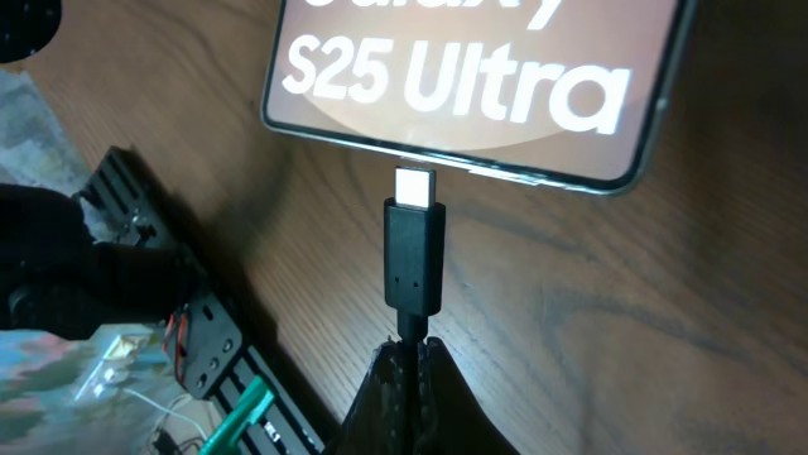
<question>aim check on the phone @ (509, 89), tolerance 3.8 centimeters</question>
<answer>No</answer>
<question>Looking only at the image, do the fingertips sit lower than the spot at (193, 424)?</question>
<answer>No</answer>
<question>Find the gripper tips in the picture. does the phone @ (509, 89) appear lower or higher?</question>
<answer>Higher</answer>
